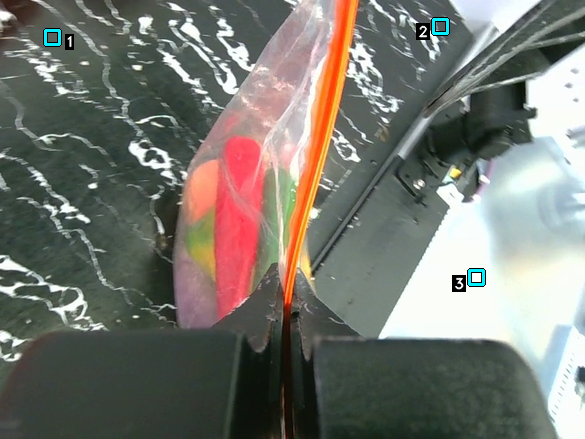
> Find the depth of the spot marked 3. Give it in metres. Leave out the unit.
0.55
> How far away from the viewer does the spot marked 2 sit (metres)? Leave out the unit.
0.60
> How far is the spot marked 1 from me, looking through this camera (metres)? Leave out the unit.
0.35
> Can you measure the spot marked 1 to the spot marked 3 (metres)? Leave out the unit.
0.62
